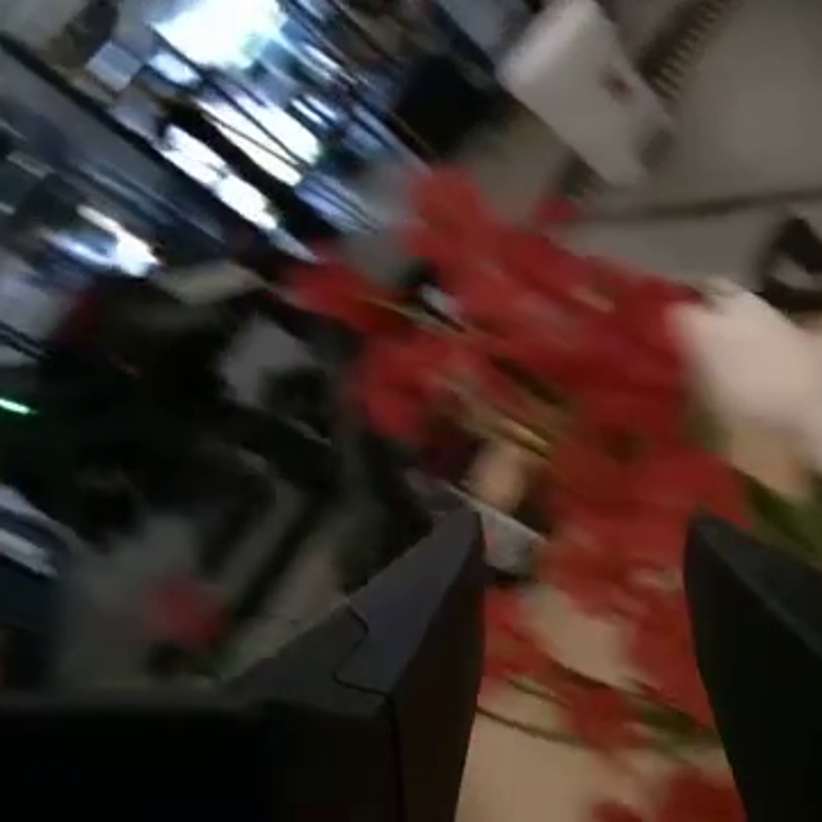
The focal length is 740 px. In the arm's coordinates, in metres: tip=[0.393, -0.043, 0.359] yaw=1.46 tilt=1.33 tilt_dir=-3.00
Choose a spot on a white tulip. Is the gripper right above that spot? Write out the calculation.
White tulip: pixel (814, 391)
Where the gripper would land: right of the image
Gap right in the image ≈ 0.023 m (measured parallel to the ground, though from here the point appears left of the landing spot)
Gap up in the image ≈ 0.075 m
Image right, in the arm's axes = (cos(yaw), sin(yaw)) = (cos(1.46), sin(1.46)) = (0.111, 0.994)
Image up, in the arm's axes = (-sin(yaw), cos(yaw)) = (-0.994, 0.111)
Move = gap right * image right + gap up * image up = 0.023 * (0.111, 0.994) + 0.075 * (-0.994, 0.111) = (-0.072, 0.031) m
Goal = tip + move = (0.393, -0.043) + (-0.072, 0.031) = (0.321, -0.012) m
Distance to move = sqrt((-0.072)^2 + 0.031^2) = 0.078 m
Lined up (within 0.02 m)? 0.078 >= 0.02, so no
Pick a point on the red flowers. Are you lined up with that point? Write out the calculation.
Red flowers: pixel (514, 343)
Where the gripper would land: right of the image
Gap right in the image ≈ -0.040 m
Gap up in the image ≈ 0.111 m
Image right, in the arm's axes = (cos(yaw), sin(yaw)) = (cos(1.46), sin(1.46)) = (0.111, 0.994)
Image up, in the arm's axes = (-sin(yaw), cos(yaw)) = (-0.994, 0.111)
Move = gap right * image right + gap up * image up = -0.040 * (0.111, 0.994) + 0.111 * (-0.994, 0.111) = (-0.115, -0.027) m
Goal = tip + move = (0.393, -0.043) + (-0.115, -0.027) = (0.278, -0.070) m
Distance to move = sqrt((-0.115)^2 + (-0.027)^2) = 0.118 m
Lined up (within 0.02 m)? 0.118 >= 0.02, so no
